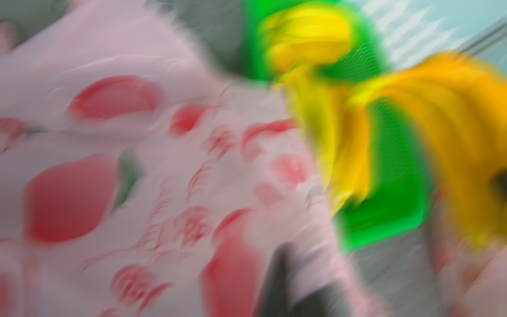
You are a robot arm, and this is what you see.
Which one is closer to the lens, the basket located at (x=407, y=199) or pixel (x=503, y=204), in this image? Pixel (x=503, y=204).
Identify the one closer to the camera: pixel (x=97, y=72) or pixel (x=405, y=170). Pixel (x=97, y=72).
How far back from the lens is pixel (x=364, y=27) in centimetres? About 43.2 cm.
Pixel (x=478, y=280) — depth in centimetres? About 39.2 cm.
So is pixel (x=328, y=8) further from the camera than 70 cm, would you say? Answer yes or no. No.
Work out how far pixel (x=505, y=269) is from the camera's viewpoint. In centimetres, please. About 35.6 cm.
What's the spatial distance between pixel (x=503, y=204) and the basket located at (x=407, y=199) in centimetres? About 15.7 cm.
